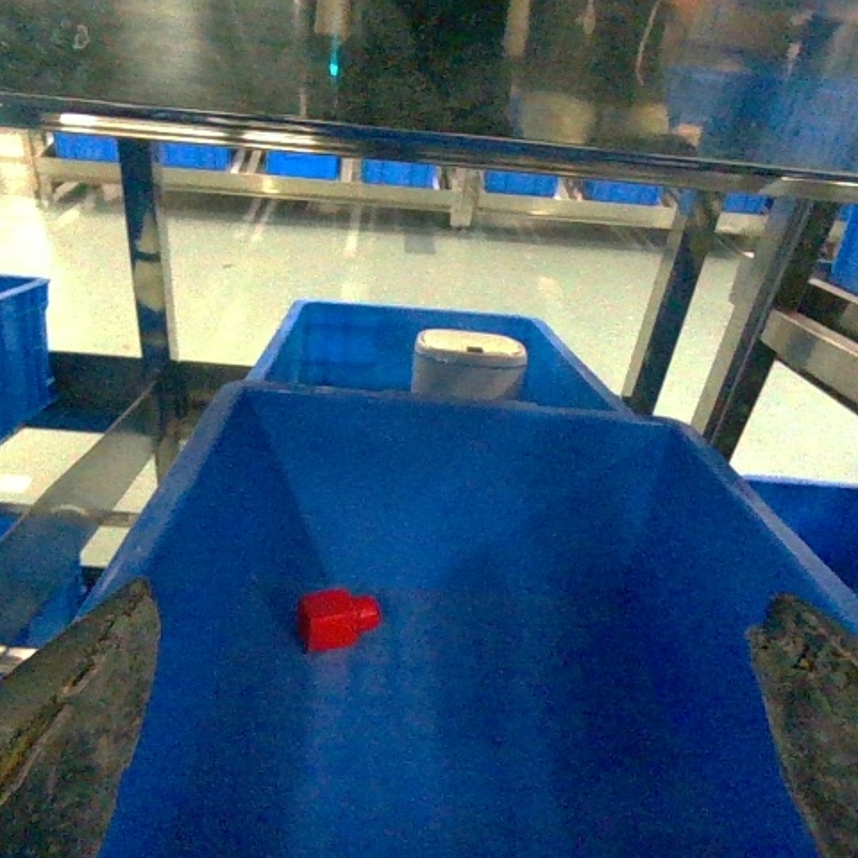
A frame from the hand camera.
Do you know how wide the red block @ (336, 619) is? 1.7 inches
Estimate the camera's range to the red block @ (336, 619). 20.4 inches
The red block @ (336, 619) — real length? 2.4 inches
